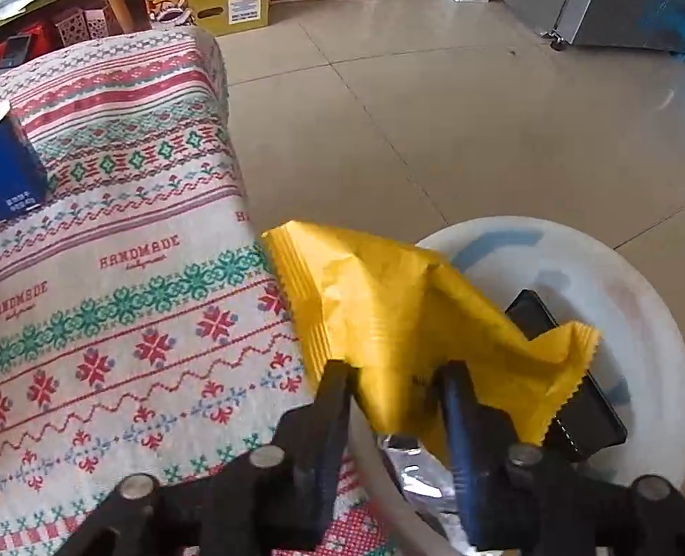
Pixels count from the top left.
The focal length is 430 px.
Please give distance of the white bin at (660, 331) from pixel (650, 31). Answer in a sentence. Answer: The distance from the white bin at (660, 331) to pixel (650, 31) is 136.5cm.
How far off is the yellow wrapper at (386, 302) from whoever took this picture? Answer in a sentence. Answer: From where the picture was taken, the yellow wrapper at (386, 302) is about 11.3cm away.
Check whether pixel (351, 552) lies at a greater depth than the white bin at (660, 331). Answer: no
the bench at (133, 274) or pixel (402, 133) nearer to camera
Answer in a sentence. Answer: The bench at (133, 274) and pixel (402, 133) differ in depth, and the closer of them is the bench at (133, 274).
At what distance from the camera does pixel (395, 43) appear? Answer in a sentence. Answer: The picture puts pixel (395, 43) at a depth of 86.9cm.
